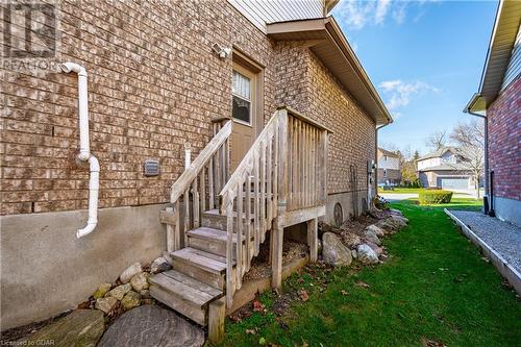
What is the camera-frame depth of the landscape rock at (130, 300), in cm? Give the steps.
Edges: (120, 301), (141, 301)
Actual span across the line of sight ≈ 23.0 cm
Apparent span = 141 − 120 = 21 px
Focal length ≈ 240 px
Distance from the camera = focal length × actual span ÷ apparent span = 240 × 23.0 ÷ 21 = 262.9 cm
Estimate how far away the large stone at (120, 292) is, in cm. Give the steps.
Edges: (108, 296), (129, 282)
Actual span across the line of sight ≈ 28.4 cm
Apparent span = √((129 − 108)² + (296 − 282)²) = 25 px
Distance from the camera = focal length × actual span ÷ apparent span = 240 × 28.4 ÷ 25 = 272.6 cm
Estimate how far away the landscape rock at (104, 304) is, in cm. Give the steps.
Edges: (94, 304), (117, 304)
Actual span across the line of sight ≈ 24.6 cm
Apparent span = 117 − 94 = 23 px
Distance from the camera = focal length × actual span ÷ apparent span = 240 × 24.6 ÷ 23 = 256.7 cm
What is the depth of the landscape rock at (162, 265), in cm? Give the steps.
Edges: (150, 266), (171, 266)
Actual span across the line of sight ≈ 27.9 cm
Apparent span = 171 − 150 = 21 px
Distance from the camera = focal length × actual span ÷ apparent span = 240 × 27.9 ÷ 21 = 318.9 cm
